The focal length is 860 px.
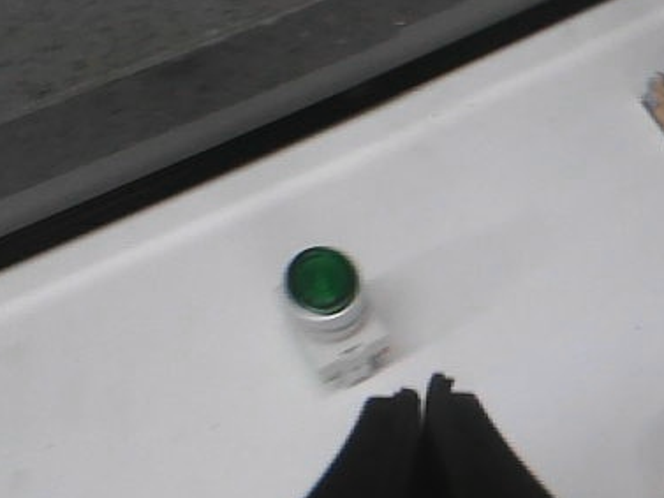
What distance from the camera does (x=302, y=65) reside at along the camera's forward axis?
34.2 centimetres

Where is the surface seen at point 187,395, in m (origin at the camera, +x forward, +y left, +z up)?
(0.355, 0.057, -0.059)

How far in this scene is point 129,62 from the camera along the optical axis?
1.006 feet

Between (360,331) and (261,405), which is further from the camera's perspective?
(261,405)

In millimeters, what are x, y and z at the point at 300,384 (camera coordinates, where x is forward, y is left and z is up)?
(355, 13, -55)

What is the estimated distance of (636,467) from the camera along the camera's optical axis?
33.3cm

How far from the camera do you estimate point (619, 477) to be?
0.332 m

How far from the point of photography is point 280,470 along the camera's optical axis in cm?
34.0

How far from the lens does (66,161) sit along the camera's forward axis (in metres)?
0.327

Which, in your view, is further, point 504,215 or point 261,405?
point 504,215

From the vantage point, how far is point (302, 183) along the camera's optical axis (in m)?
0.394

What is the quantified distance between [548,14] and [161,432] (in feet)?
0.889

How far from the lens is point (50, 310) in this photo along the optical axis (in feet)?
1.221

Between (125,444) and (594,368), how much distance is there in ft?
0.624

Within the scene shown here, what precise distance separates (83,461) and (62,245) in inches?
3.75

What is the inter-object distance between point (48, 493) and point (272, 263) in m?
0.124

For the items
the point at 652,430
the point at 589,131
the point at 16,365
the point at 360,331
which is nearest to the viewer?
the point at 360,331

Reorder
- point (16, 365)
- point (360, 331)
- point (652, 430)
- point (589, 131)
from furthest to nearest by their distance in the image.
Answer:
point (589, 131), point (16, 365), point (652, 430), point (360, 331)

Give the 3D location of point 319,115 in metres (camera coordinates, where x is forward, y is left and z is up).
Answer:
(0.409, 0.006, 0.063)

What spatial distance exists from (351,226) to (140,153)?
0.307ft

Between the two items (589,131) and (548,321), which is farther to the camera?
(589,131)

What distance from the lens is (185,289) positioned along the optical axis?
14.73 inches

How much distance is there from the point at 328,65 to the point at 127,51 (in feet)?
0.266
